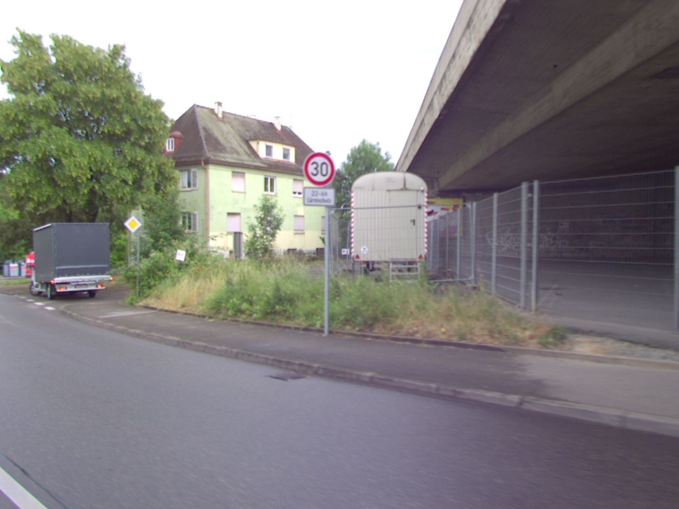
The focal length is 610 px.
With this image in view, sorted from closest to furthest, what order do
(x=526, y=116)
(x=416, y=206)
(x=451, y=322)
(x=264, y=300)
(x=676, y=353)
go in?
1. (x=676, y=353)
2. (x=451, y=322)
3. (x=264, y=300)
4. (x=416, y=206)
5. (x=526, y=116)

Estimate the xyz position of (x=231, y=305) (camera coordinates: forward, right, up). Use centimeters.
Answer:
(1399, -245, -115)

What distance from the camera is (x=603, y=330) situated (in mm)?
8166

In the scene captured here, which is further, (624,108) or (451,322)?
(624,108)

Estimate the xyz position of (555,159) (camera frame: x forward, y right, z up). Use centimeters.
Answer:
(2578, 934, 398)

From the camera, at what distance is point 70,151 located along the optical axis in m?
30.8

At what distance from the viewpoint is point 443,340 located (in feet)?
29.7

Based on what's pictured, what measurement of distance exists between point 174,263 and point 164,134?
20.8 m

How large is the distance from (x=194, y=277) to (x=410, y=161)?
1749 centimetres

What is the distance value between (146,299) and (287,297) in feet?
28.0

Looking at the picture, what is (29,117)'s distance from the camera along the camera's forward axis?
3119 cm

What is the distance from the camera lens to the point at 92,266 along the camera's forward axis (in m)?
26.7

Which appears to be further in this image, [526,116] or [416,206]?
[526,116]

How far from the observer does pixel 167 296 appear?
18.0m

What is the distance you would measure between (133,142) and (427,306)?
89.2 ft

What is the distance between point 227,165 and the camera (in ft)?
138

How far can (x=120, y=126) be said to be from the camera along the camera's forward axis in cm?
3271

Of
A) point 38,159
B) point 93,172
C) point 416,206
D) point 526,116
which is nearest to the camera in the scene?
point 416,206

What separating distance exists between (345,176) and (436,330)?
4248 centimetres

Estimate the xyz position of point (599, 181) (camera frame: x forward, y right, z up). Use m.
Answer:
(36.14, 15.72, 4.31)

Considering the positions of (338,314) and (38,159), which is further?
(38,159)

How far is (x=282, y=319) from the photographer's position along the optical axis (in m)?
12.4

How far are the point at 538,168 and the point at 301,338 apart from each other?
72.0 ft
